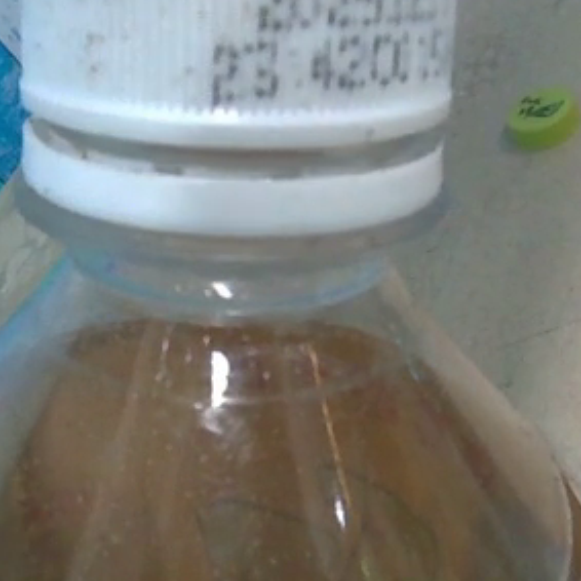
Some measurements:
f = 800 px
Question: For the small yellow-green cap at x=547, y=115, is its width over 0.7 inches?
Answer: Yes

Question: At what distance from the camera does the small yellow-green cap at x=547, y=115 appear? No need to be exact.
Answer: 14 inches

